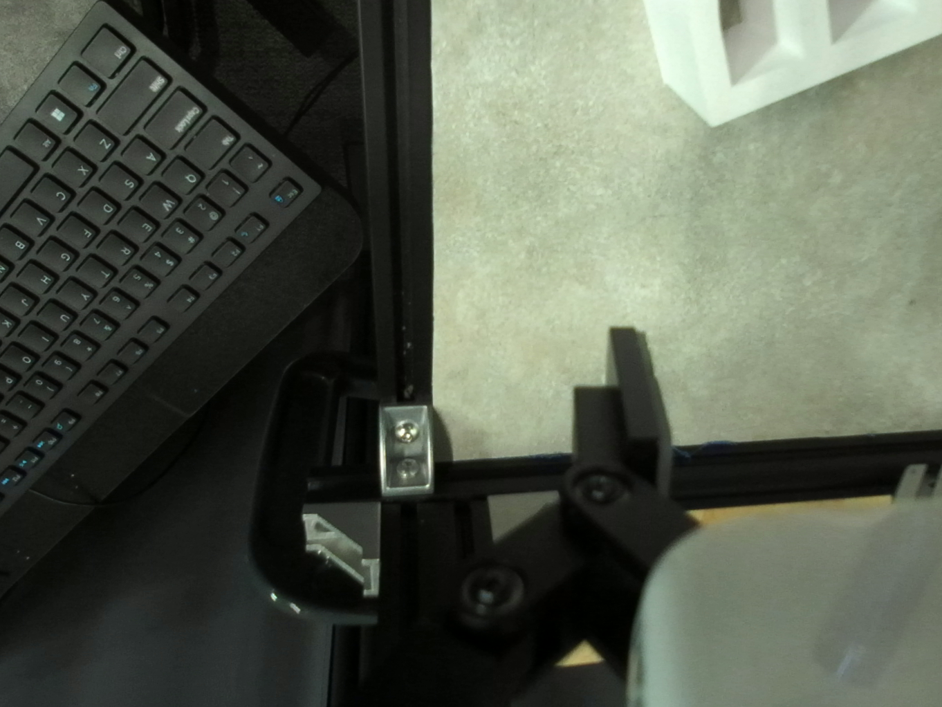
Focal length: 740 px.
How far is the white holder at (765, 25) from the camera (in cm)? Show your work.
Physical span ≈ 6.8 cm
Edge pixels: (654, 42), (918, 42)
Span in the image = 918 - 654 = 264 px
Depth = focal length · physical span / span in the image = 740 · 6.8 / 264 = 19.1 cm
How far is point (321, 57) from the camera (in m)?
1.03
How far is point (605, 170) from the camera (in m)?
0.24
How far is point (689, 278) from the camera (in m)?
0.27
